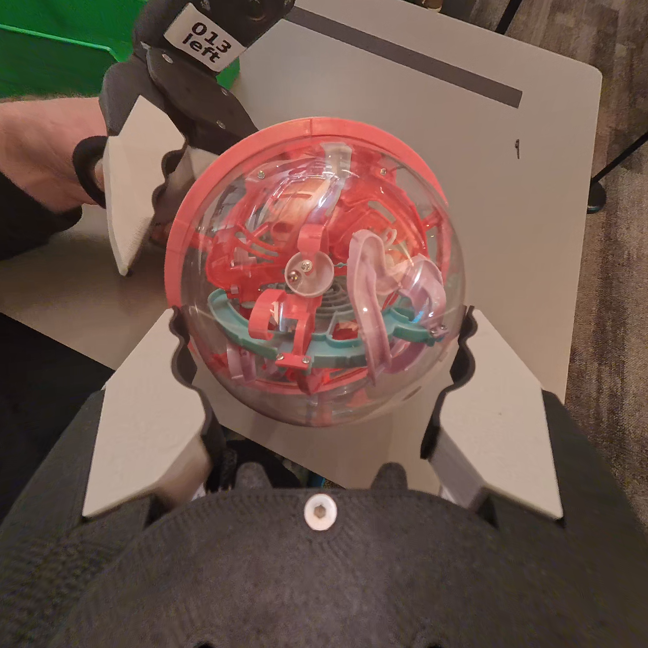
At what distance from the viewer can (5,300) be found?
0.24 m

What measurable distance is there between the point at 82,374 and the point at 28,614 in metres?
0.25

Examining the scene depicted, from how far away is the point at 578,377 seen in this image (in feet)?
3.33

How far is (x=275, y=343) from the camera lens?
111mm

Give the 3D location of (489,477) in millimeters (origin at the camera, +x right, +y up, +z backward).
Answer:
(36, -33, -59)

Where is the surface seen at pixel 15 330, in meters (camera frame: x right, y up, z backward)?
(-0.268, -0.006, -0.236)

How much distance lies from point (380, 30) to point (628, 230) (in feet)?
5.22

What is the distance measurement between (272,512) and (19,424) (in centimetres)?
28.2

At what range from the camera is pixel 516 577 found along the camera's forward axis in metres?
0.04

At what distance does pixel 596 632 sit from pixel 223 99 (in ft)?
0.91

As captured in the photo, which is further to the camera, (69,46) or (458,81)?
(458,81)

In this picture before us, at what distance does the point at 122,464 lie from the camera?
2.37 inches

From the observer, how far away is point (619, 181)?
140.8 cm

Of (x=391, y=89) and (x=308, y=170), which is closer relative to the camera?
(x=308, y=170)

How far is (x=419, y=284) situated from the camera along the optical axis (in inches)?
4.47

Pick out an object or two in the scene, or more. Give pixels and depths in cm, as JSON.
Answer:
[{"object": "pale table", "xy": [438, 116], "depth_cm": 38.8}, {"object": "small silver ball", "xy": [293, 278], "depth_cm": 11.0}, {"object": "dark strip", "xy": [420, 63], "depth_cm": 43.1}]

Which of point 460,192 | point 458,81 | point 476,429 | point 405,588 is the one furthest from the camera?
point 458,81

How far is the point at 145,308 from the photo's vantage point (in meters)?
0.25
